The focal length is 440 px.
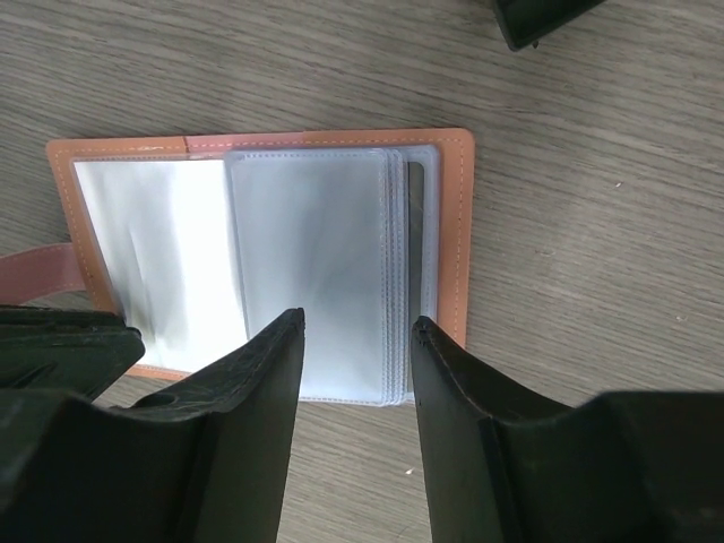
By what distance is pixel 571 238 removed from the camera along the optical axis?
0.150 metres

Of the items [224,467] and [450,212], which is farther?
[450,212]

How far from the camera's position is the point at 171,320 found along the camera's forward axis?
18.7cm

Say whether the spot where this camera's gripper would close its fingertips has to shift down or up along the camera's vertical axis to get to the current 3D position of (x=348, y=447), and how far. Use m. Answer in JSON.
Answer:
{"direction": "down", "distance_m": 0.060}

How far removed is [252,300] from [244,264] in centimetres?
1.4

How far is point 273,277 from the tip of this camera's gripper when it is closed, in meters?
0.036

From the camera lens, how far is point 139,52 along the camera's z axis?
156 mm

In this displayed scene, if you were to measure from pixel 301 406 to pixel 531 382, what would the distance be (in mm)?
96

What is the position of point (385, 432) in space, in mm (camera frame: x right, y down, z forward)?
(9, 70, 190)

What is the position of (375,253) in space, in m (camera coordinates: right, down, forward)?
(0.004, -0.006, 0.151)

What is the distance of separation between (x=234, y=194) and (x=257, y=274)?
0.030 metres

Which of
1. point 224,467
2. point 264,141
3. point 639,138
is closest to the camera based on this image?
point 224,467

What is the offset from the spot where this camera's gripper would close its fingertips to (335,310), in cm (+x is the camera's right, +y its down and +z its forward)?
(-0.7, -0.4, 1.1)

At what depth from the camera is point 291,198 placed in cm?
15.1

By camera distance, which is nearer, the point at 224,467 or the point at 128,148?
the point at 224,467

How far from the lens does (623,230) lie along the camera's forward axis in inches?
5.77

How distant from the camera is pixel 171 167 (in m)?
0.162

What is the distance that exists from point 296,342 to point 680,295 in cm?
13.0

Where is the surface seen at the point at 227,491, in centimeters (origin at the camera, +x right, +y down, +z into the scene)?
(-2.1, 3.4, 6.9)

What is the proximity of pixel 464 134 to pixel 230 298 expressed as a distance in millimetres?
107

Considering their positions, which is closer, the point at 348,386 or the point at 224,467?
the point at 224,467

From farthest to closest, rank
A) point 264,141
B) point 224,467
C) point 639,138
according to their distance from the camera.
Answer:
1. point 264,141
2. point 639,138
3. point 224,467

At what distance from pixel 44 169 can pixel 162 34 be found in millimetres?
77

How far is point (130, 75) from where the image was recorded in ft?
0.524

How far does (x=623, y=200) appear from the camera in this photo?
0.144m

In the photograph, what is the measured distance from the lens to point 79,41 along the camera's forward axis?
159mm

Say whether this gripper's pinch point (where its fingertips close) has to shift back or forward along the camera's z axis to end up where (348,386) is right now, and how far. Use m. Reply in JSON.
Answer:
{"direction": "forward", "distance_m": 0.019}
